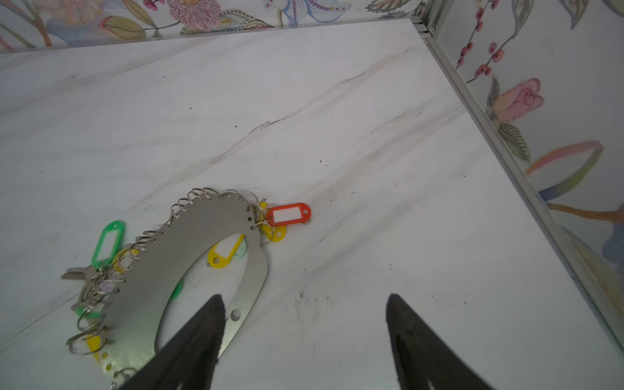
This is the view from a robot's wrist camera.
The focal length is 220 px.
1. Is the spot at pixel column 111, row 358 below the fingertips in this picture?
Yes.
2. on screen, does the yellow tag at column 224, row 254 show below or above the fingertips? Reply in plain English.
The yellow tag at column 224, row 254 appears above the fingertips in the photo.
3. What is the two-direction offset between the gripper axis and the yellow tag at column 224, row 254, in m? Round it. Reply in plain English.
In the gripper's own frame, pointing the fingers straight at the yellow tag at column 224, row 254 calls for a shift of 0.08 m left and 0.08 m down.
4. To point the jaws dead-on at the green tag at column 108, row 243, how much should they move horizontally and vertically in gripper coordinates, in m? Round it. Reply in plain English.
To center the green tag at column 108, row 243 on the tool axis, the gripper moves 0.21 m left and 0.07 m down.
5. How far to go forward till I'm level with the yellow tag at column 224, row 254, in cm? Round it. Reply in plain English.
In the pointing direction, the distance still to close between the jaws and the yellow tag at column 224, row 254 is 11 cm.
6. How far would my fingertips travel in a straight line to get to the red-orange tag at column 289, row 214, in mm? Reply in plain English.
Distance from the claw tips to the red-orange tag at column 289, row 214 is estimated at 151 mm.
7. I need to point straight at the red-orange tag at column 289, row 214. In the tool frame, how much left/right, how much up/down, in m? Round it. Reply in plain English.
The alignment correction needed for the red-orange tag at column 289, row 214 in the gripper frame is 0.01 m left and 0.05 m down.
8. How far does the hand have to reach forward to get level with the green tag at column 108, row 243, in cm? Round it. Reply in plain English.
The forward distance from the fingertips along the gripper's pointing direction to the green tag at column 108, row 243 is 12 cm.
